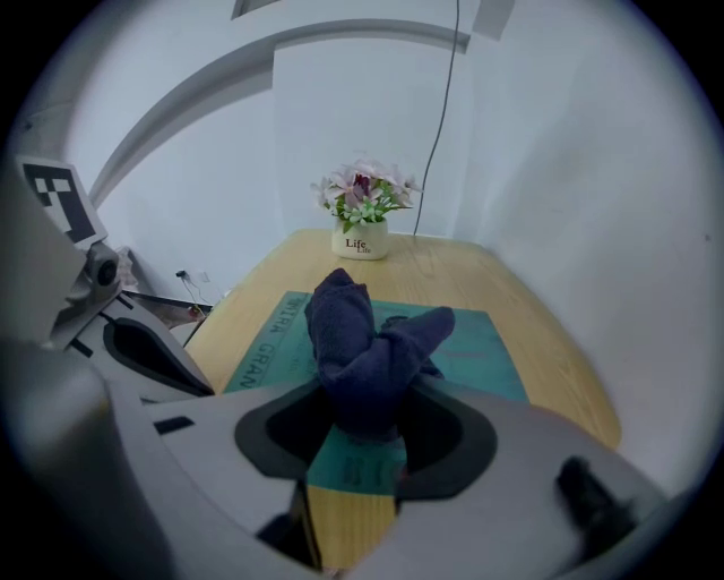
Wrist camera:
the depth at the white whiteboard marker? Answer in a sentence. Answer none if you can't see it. none
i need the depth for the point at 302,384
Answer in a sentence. It's 83 mm away.
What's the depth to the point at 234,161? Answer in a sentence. Its depth is about 523 mm.
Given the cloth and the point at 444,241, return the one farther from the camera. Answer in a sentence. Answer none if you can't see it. The farther one is the point at 444,241.
